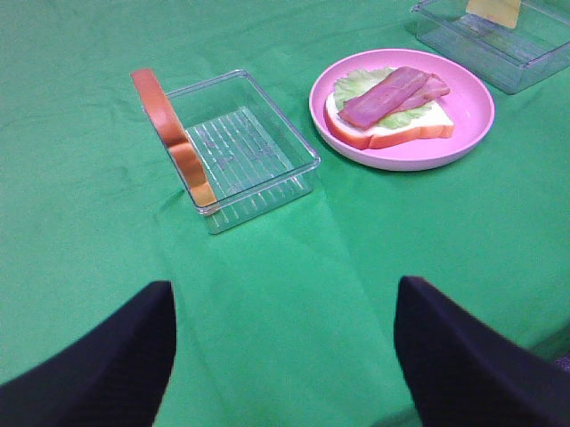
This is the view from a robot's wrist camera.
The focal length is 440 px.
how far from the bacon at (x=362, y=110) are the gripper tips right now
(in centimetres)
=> about 41.1 centimetres
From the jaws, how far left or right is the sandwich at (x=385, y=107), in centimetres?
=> right: 12.1 centimetres
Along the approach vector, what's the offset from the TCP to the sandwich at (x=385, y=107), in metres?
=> about 0.399 metres
